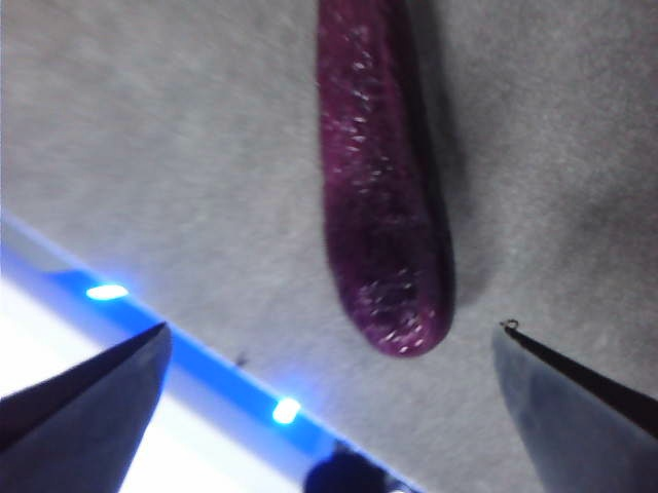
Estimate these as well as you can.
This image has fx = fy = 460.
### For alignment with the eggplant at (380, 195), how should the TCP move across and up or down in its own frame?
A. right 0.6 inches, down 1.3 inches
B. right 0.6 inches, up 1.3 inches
B

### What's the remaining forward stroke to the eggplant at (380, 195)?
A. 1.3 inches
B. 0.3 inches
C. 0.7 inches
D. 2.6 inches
A

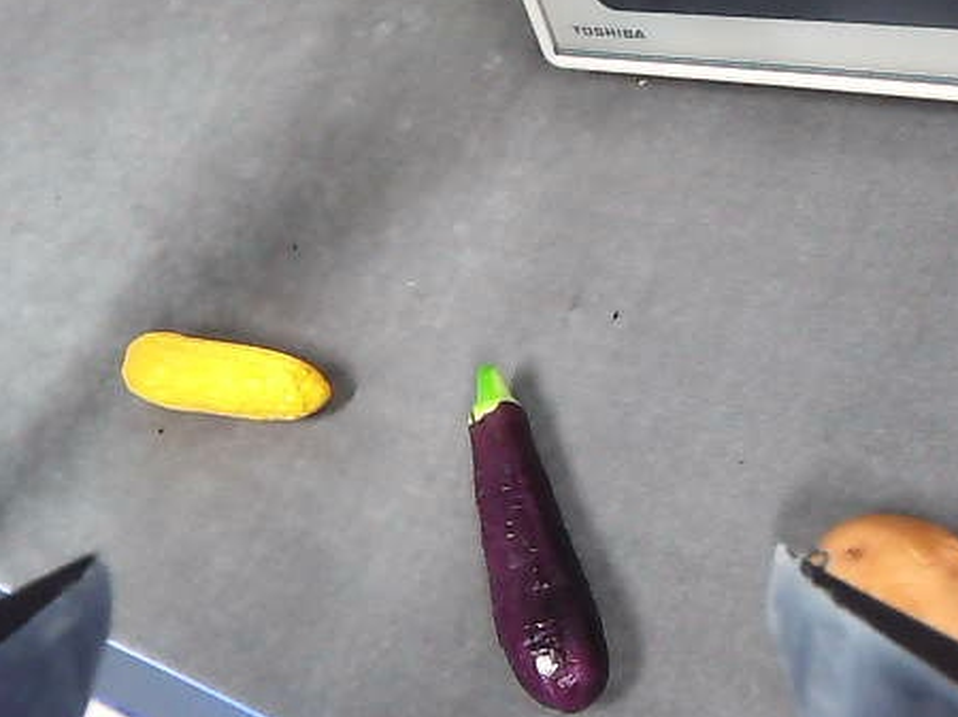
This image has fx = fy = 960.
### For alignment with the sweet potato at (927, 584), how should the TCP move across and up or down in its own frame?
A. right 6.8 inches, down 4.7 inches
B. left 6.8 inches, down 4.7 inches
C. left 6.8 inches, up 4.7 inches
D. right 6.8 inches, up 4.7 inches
A

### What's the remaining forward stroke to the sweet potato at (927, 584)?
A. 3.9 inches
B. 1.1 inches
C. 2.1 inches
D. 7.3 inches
D

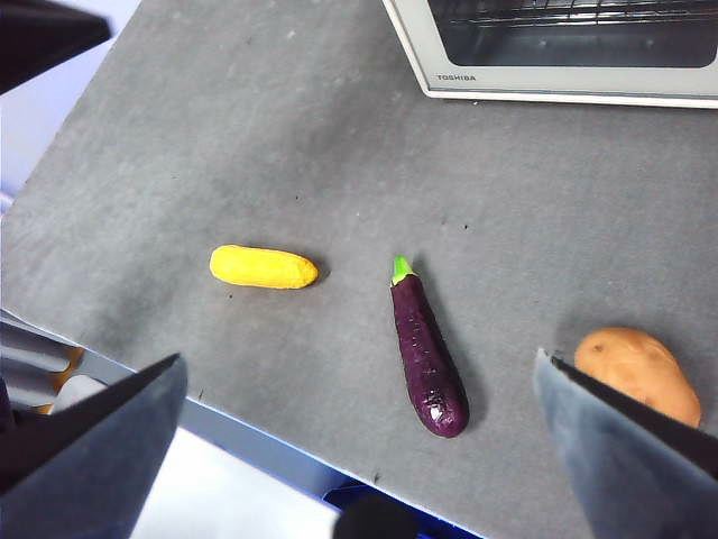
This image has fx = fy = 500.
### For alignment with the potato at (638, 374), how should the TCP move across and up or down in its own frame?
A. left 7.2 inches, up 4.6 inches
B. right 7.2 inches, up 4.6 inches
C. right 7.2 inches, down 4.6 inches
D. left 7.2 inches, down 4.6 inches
C

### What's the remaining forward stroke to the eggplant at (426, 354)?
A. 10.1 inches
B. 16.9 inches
A

